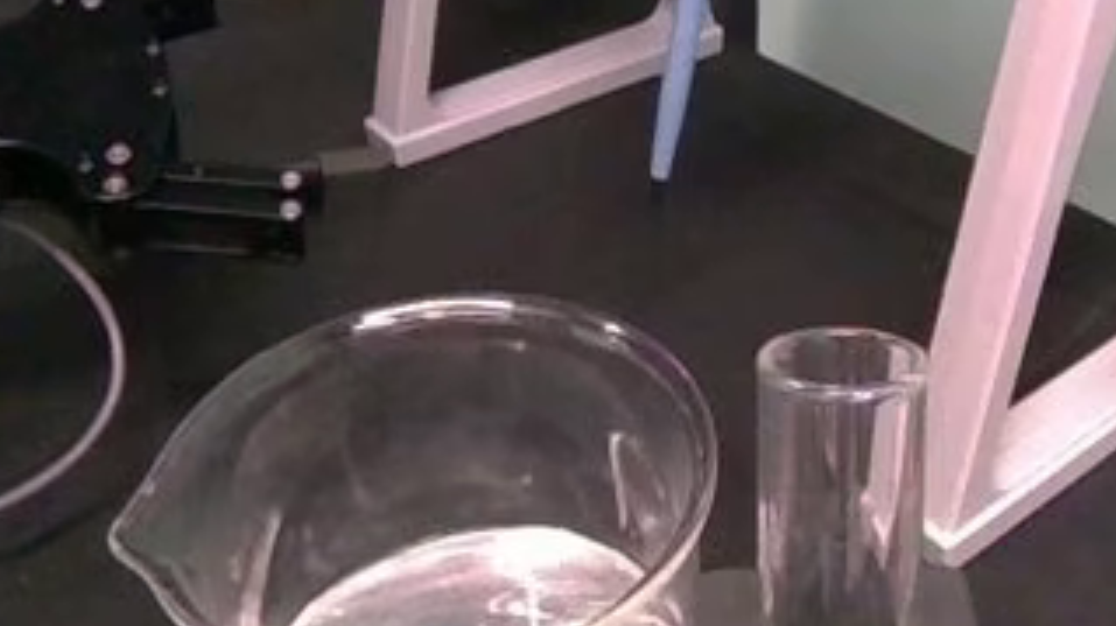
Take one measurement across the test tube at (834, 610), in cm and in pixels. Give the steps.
Actual size ≈ 1.5 cm
Edges: (764, 610), (907, 610)
Size in the image = 907 − 764 = 143 px
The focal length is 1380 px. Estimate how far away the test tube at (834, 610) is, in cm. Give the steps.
Depth = focal length × actual size ÷ size in the image = 1380 × 1.5 ÷ 143 = 14.5 cm
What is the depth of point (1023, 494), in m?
0.38
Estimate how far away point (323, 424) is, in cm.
26.2
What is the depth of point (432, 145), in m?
0.55
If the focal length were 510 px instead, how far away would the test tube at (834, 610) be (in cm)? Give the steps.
Depth = focal length × actual size ÷ size in the image = 510 × 1.5 ÷ 143 = 5.3 cm
